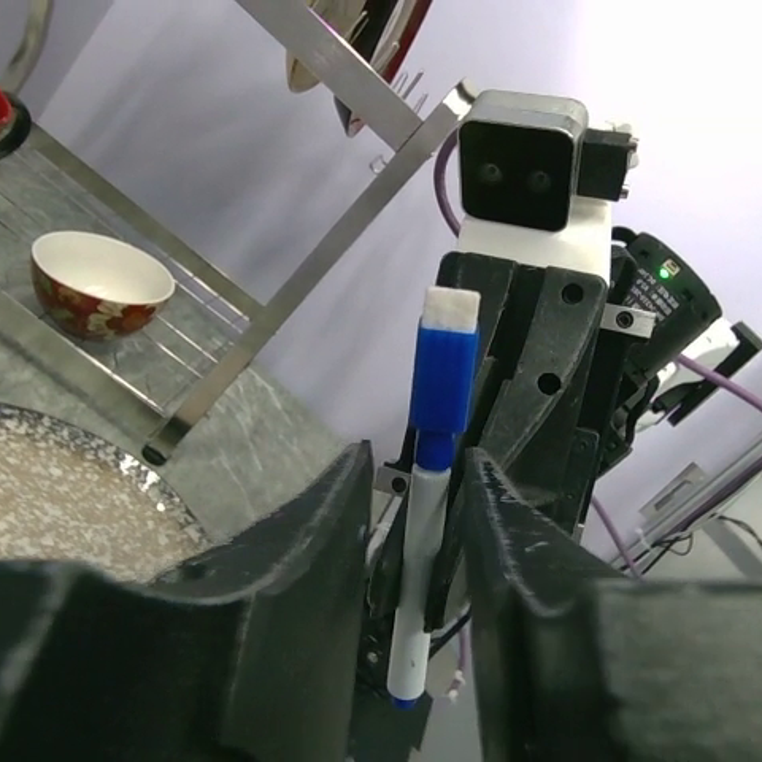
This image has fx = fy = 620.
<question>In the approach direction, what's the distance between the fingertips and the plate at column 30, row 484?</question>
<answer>13.2 cm from the fingertips.</answer>
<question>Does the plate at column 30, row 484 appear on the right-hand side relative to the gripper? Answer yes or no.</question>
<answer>No.</answer>
